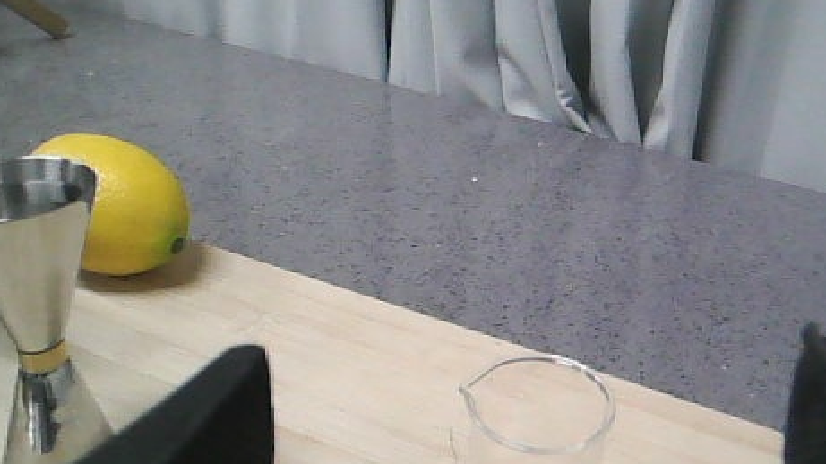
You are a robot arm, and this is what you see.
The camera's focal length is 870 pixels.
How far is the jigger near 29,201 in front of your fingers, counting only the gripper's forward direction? 0.17 metres
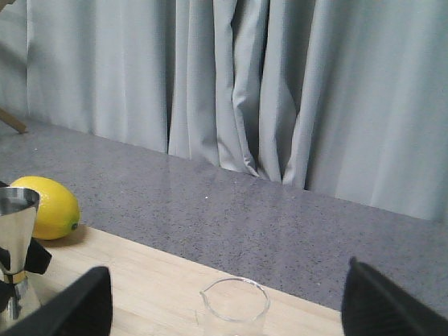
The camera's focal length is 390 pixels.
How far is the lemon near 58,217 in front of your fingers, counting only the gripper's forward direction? 0.28 metres
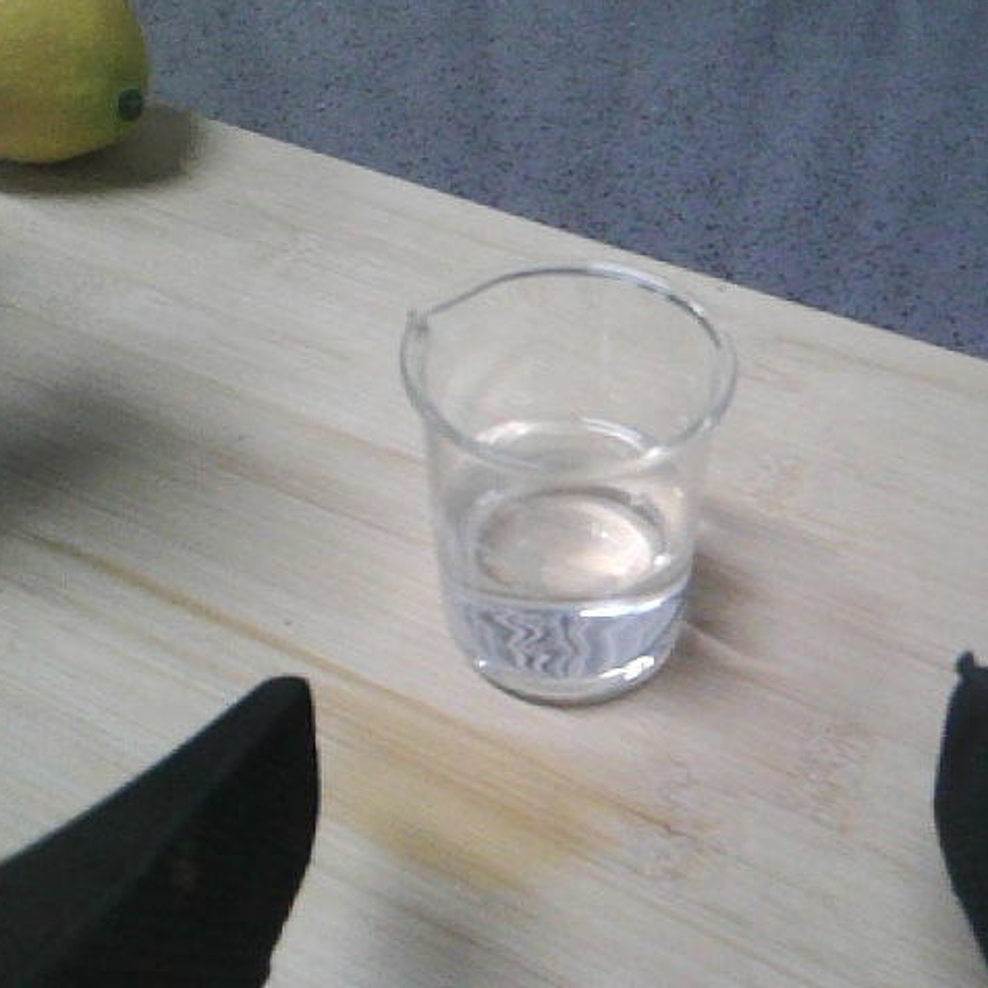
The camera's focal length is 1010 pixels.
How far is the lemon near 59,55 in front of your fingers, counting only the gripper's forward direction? 0.18 metres
